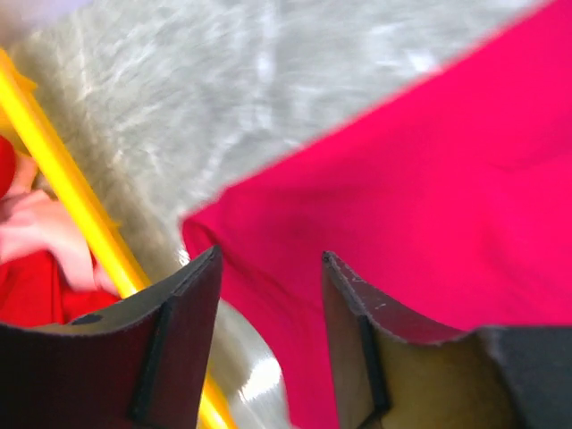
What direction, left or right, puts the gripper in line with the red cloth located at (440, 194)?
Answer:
Right.
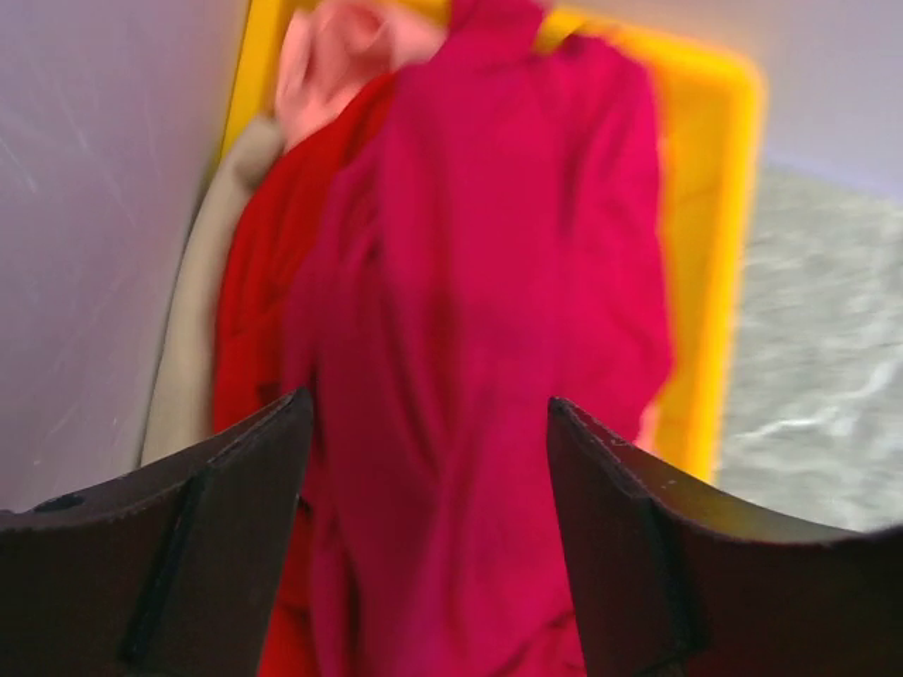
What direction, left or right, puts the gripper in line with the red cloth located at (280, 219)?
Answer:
Left.
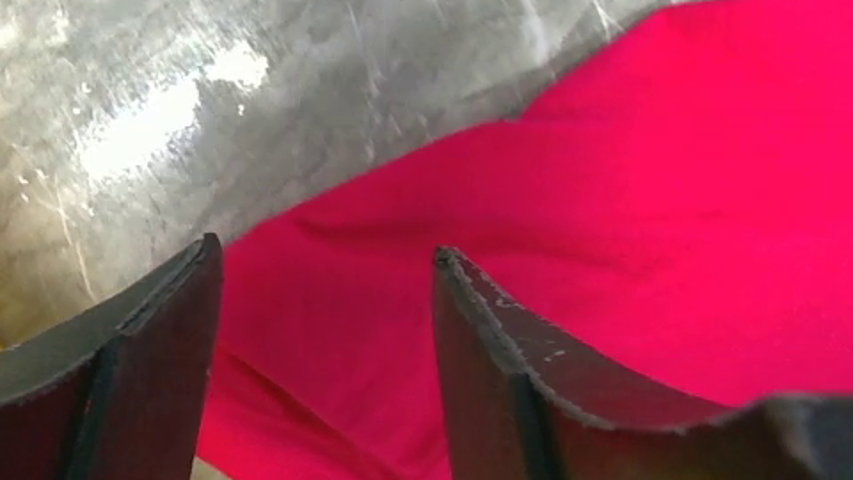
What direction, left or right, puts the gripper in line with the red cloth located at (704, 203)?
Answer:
Right.
